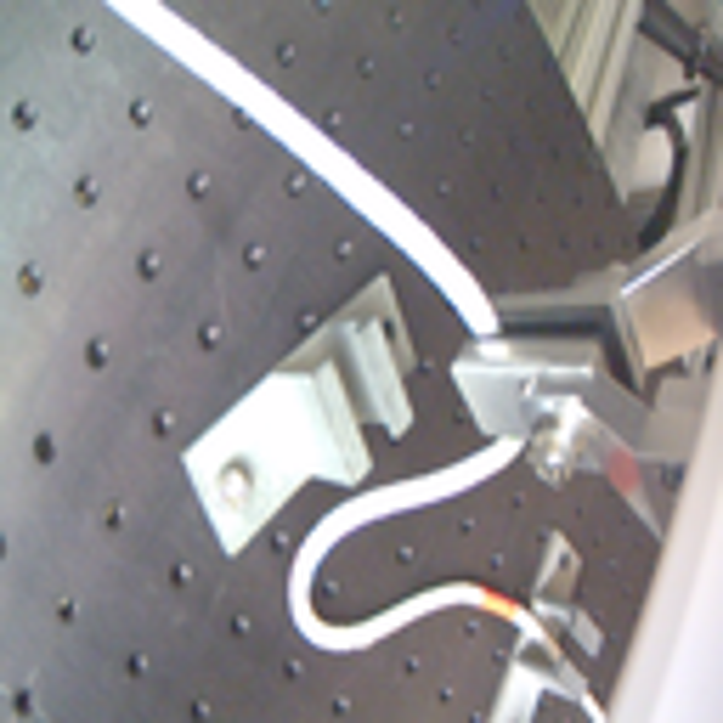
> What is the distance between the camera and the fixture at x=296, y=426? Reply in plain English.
Seen from the camera, the fixture at x=296, y=426 lies at a depth of 187 millimeters.
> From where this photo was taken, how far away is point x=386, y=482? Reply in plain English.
Point x=386, y=482 appears at a camera distance of 217 millimeters.
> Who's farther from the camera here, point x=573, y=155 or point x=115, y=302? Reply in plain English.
For point x=573, y=155 versus point x=115, y=302, the deeper object is point x=573, y=155.
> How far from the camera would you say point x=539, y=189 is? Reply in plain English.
In this image, the depth of point x=539, y=189 is roughly 276 millimeters.
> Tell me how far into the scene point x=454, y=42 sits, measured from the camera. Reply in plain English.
By my estimate, point x=454, y=42 is 247 millimeters from the camera.
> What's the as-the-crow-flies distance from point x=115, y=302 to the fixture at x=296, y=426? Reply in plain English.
Straight-line distance, point x=115, y=302 to the fixture at x=296, y=426: 62 millimeters.
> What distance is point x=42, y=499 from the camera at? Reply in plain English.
The camera is separated from point x=42, y=499 by 146 millimeters.
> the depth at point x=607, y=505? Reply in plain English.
From the lens, point x=607, y=505 is about 313 millimeters away.
